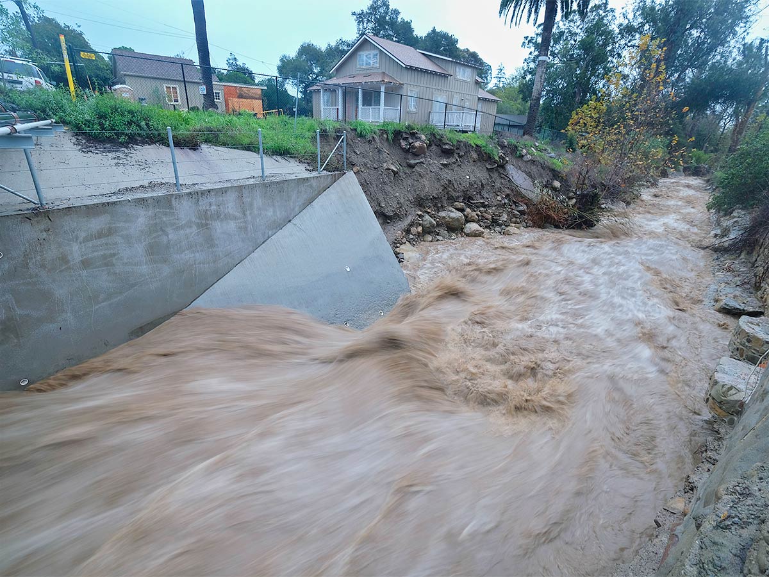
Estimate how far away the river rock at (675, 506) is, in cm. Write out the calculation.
Opposite edges: (663, 508), (685, 508)
Physical size: about 19.1 cm
Size in the image = 685 - 663 = 22 px
Focal length: about 410 px
Depth = focal length * physical size / size in the image = 410 * 19.1 / 22 = 356.0 cm
